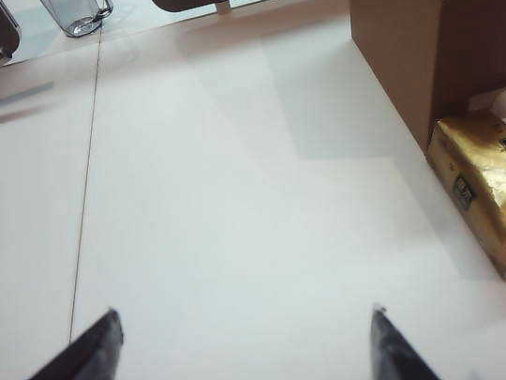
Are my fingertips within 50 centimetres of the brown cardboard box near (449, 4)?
Yes
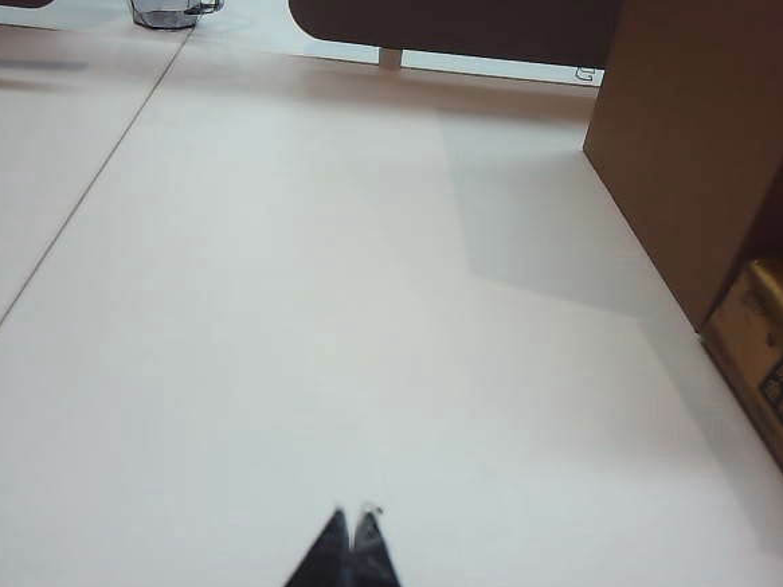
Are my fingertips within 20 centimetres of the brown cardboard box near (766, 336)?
No
